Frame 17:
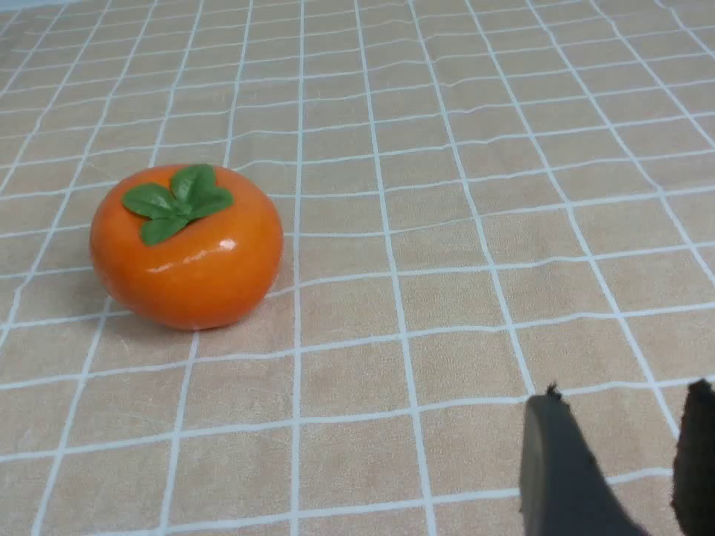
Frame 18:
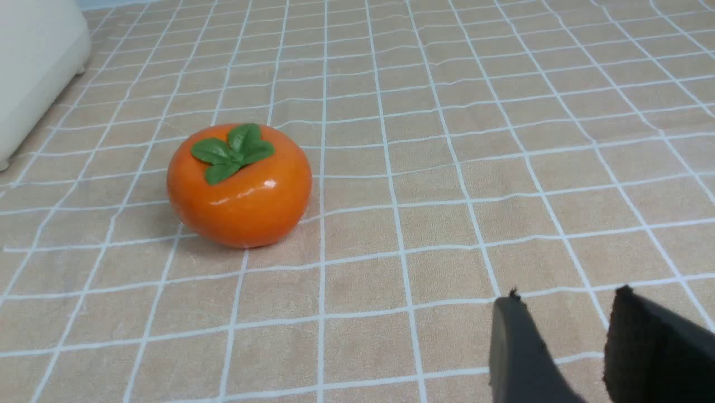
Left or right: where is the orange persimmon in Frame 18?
left
